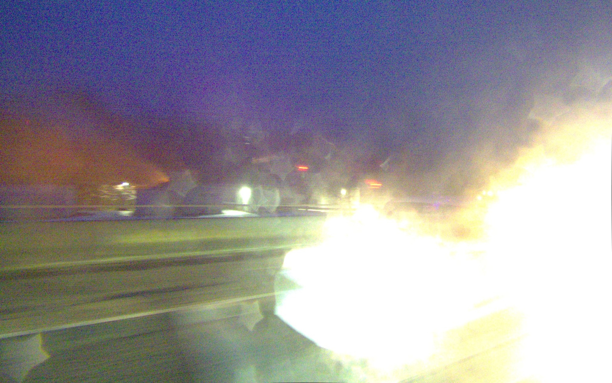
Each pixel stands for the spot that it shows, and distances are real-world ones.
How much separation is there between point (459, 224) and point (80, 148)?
46.4 meters

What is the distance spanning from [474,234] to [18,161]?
1824 inches

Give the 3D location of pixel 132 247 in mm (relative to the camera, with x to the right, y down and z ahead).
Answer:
(-3780, 1100, 6732)

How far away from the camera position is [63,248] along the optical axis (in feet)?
20.2

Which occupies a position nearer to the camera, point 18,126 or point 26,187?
point 26,187

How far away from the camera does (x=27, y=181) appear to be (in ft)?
102

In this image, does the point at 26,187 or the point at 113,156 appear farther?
the point at 113,156

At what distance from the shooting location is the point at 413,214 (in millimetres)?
4475

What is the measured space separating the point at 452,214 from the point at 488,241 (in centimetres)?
65

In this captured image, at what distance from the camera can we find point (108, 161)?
39.6m

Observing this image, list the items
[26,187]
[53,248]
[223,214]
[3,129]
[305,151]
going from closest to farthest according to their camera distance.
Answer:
[53,248] < [223,214] < [305,151] < [26,187] < [3,129]

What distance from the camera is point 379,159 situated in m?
11.6

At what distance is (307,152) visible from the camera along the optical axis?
16342 mm

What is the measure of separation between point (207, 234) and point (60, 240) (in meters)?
2.84

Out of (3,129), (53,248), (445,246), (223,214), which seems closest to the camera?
(445,246)

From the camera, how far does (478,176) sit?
59.7 metres

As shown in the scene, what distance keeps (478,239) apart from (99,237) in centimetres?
694

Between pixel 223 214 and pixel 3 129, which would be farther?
pixel 3 129

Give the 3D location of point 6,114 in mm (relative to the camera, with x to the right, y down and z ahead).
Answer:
(-50760, -12757, 52816)

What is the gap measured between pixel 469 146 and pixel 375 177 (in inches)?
318

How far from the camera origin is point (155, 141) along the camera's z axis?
139ft

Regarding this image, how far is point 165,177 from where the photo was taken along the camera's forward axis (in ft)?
136

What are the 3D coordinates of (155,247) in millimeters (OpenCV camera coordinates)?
(-3394, 1147, 6965)
